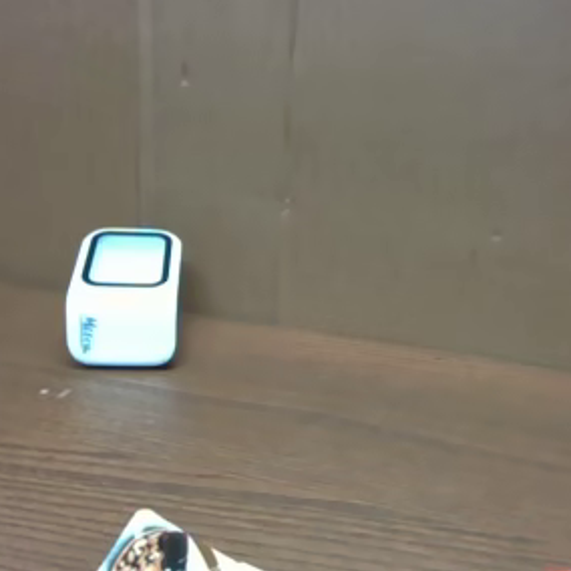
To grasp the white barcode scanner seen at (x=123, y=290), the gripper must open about 88 mm.
